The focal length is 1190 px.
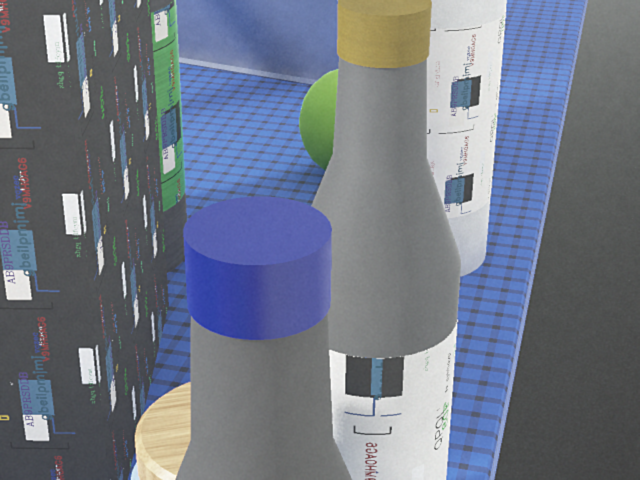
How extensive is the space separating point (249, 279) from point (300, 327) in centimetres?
1.6

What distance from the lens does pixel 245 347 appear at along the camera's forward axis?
238 mm

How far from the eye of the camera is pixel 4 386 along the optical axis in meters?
0.459

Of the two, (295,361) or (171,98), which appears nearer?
(295,361)

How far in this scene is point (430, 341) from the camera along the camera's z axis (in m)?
0.413

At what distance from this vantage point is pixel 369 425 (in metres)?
0.422

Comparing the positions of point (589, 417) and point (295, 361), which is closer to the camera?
point (295, 361)

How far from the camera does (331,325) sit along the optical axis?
408mm

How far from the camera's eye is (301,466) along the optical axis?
10.00 inches

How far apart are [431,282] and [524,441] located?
54.92 inches

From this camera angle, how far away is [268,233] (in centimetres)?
24.0

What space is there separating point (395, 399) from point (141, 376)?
183 mm

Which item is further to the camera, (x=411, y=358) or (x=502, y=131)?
(x=502, y=131)

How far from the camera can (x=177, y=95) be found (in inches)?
25.99

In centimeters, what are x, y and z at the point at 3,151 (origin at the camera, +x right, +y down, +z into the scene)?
(-10.9, -3.1, 41.2)

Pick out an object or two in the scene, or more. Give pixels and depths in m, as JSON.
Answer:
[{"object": "bottle", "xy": [388, 251], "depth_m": 0.395}]

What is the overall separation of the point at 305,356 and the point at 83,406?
240 millimetres

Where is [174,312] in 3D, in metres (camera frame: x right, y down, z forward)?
(-0.080, 0.040, 0.653)
